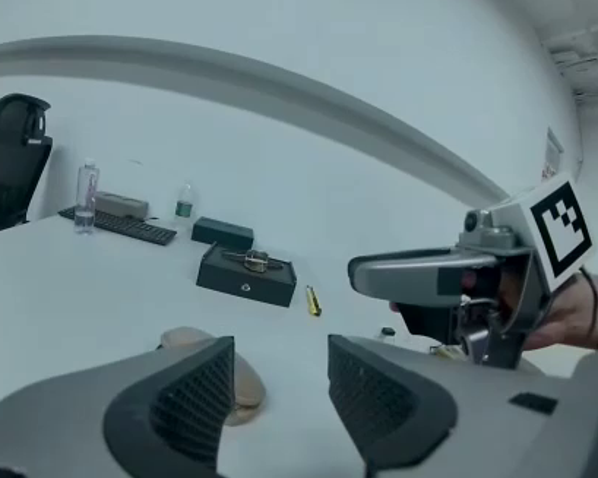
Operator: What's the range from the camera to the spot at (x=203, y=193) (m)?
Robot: Roughly 0.90 meters
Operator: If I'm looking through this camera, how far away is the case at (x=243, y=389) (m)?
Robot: Roughly 0.23 meters
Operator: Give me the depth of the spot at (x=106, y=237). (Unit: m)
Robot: Roughly 0.55 meters
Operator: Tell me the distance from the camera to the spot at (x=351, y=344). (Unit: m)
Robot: Roughly 0.09 meters
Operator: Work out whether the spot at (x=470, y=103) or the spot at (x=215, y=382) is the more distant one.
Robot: The spot at (x=470, y=103)
